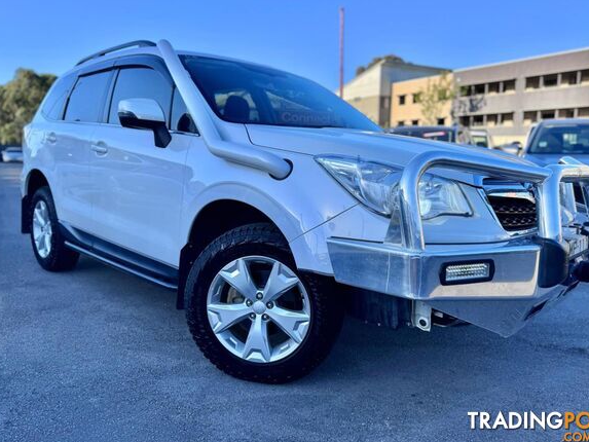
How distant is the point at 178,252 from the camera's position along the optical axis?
3.05m

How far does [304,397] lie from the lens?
8.48ft

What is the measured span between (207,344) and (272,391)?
1.41 ft

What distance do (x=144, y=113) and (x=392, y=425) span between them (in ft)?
7.01

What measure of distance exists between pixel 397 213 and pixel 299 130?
3.03 feet

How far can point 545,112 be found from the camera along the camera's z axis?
3912 centimetres

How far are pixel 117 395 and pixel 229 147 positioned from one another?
53.4 inches

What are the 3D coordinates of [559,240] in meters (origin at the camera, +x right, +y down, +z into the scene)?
(1.15, 0.08, 2.22)

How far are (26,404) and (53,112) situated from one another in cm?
315

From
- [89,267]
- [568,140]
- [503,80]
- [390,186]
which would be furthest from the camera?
[503,80]

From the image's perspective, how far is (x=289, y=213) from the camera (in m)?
2.41

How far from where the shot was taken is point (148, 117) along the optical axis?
3.02 metres

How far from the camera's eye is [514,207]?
2418 mm

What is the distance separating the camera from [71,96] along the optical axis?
460 cm

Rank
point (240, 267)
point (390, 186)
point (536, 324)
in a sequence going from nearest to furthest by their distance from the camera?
point (390, 186), point (240, 267), point (536, 324)

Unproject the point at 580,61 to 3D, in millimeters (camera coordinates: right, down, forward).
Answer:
(19887, -11123, 35521)

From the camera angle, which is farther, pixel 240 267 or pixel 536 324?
pixel 536 324

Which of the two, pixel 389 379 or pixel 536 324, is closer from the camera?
pixel 389 379

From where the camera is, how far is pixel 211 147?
278cm

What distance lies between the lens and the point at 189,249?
2.97 meters

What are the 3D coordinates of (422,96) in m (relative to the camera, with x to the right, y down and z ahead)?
(11.34, -11.02, 45.31)

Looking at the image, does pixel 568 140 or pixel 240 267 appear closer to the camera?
pixel 240 267

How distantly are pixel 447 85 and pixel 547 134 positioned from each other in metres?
39.5
